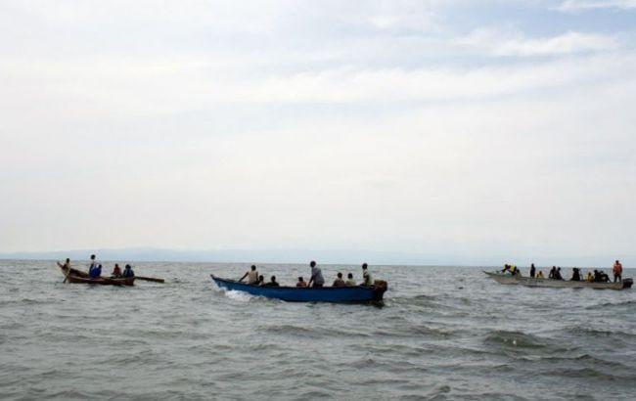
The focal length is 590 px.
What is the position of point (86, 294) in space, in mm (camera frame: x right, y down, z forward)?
(-13529, 5520, 34344)

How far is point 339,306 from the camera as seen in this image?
28.7 metres

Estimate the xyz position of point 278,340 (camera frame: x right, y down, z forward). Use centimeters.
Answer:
(-126, 448, 1873)

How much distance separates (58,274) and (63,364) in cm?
6093

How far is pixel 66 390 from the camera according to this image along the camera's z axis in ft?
38.6

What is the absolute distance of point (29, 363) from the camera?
1419 cm

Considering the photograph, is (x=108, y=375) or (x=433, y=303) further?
(x=433, y=303)

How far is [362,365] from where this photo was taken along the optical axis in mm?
15117

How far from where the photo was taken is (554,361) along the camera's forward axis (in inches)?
640

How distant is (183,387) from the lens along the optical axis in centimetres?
1236

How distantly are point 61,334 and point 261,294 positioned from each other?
555 inches

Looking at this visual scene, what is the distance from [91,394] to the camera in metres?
11.5

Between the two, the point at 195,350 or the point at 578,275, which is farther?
the point at 578,275

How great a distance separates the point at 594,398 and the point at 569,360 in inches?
161

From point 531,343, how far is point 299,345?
7.52 m

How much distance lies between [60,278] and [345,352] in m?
48.5

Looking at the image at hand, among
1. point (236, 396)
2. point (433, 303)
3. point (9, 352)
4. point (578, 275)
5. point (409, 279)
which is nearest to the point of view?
point (236, 396)

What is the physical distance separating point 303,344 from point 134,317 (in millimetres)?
9137

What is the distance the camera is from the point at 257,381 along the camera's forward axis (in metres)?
13.1

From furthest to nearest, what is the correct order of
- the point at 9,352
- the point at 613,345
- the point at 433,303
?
the point at 433,303 > the point at 613,345 > the point at 9,352

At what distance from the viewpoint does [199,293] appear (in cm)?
3916

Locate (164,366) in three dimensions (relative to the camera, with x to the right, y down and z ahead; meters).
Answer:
(-3.73, 4.04, 14.30)

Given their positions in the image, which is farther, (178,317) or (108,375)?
(178,317)
